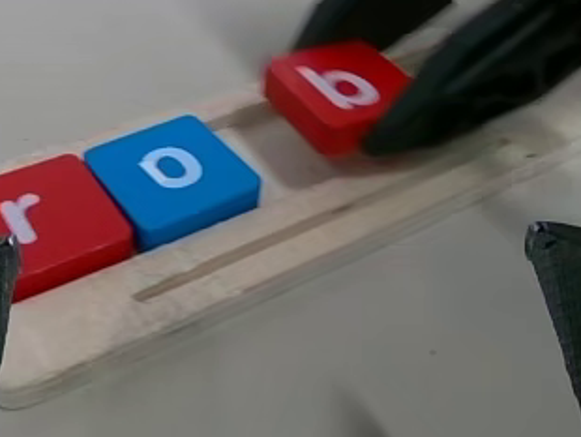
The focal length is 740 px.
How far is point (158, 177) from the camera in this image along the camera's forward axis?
0.163 meters

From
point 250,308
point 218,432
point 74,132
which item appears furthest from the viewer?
point 74,132

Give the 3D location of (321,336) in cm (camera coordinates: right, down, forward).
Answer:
(0.6, 2.3, 14.8)

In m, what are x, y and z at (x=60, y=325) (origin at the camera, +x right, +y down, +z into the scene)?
(-0.043, 0.020, 0.136)

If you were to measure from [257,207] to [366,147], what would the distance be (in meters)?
0.028

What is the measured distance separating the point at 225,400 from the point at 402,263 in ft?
0.175

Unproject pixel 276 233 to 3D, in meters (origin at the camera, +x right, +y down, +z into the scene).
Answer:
(-0.003, 0.003, 0.162)

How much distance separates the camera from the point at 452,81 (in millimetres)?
164

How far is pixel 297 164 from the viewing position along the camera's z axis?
0.185 m

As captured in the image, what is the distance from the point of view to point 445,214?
0.179m

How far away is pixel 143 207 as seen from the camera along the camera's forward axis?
15.5cm

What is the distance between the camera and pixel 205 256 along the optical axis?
154mm

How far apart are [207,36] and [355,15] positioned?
55mm

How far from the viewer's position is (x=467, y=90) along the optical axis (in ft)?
0.539

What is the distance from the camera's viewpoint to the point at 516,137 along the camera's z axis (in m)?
0.201

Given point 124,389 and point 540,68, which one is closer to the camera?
point 124,389

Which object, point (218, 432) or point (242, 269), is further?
point (242, 269)

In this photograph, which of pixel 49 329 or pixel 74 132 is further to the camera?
pixel 74 132

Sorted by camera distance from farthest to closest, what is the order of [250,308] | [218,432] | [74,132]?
1. [74,132]
2. [250,308]
3. [218,432]

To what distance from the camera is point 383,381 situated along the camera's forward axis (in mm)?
142

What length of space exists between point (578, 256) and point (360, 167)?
9.1cm

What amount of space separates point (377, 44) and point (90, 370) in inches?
4.61

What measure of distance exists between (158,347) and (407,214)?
6.6 cm
